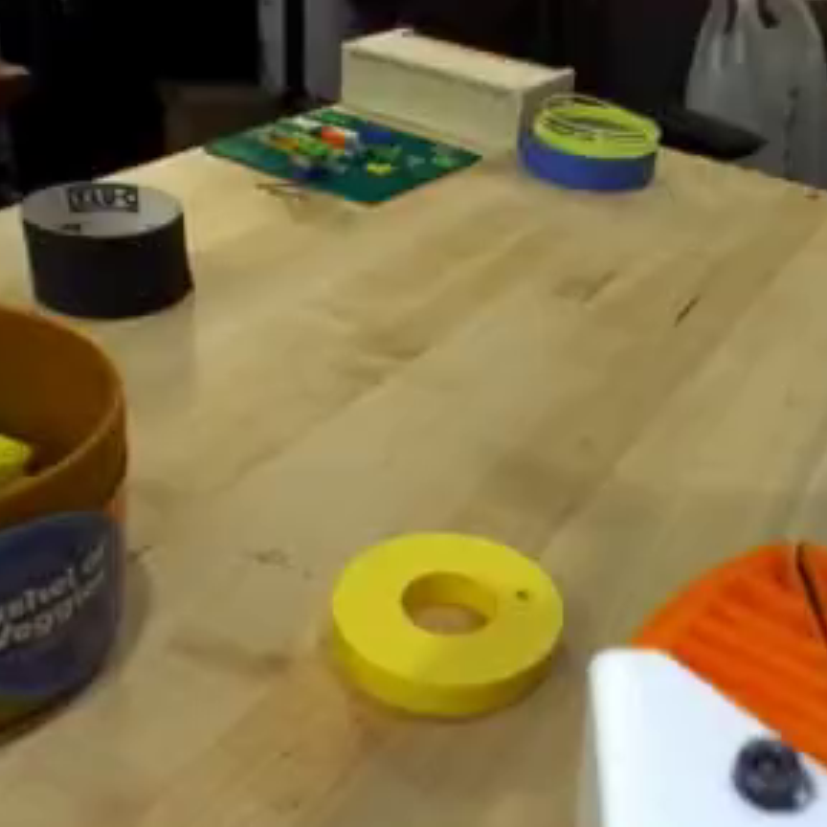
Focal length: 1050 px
lens-to-black tape roll distance ... 0.562 m
width across the black tape roll ... 0.081 m
the yellow disc camera depth ... 0.416 m
